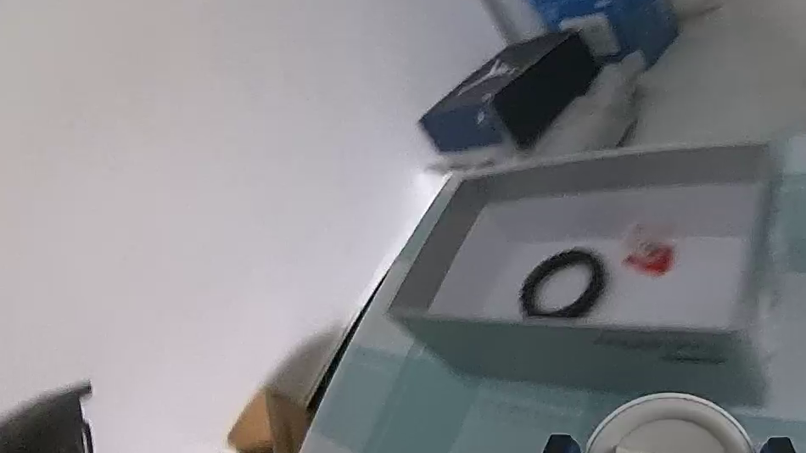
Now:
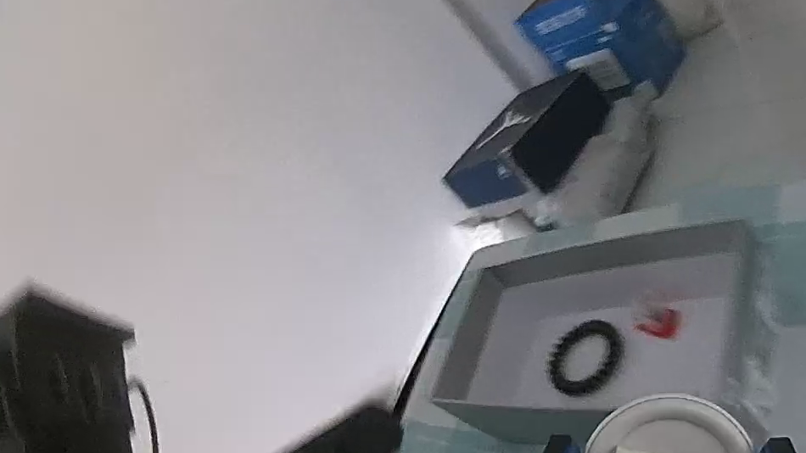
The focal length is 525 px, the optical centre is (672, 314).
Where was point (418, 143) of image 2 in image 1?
[399, 81]
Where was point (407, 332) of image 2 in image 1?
[361, 273]
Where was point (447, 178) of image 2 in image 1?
[423, 120]
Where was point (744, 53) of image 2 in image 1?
[739, 38]
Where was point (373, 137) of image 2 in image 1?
[355, 67]
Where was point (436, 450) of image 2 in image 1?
[384, 380]
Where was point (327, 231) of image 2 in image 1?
[295, 157]
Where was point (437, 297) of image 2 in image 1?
[395, 241]
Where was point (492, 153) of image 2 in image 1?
[474, 98]
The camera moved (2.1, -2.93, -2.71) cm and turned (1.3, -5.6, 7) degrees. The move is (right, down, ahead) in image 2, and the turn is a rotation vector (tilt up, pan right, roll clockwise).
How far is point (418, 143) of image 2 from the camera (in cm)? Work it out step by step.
Match in image 1: (399, 81)
Lens distortion: too large to triangulate
Estimated depth ≈ 106.7 cm
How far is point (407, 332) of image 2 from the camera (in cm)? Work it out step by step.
Match in image 1: (361, 273)
Lens distortion: too large to triangulate
Estimated depth ≈ 107.3 cm
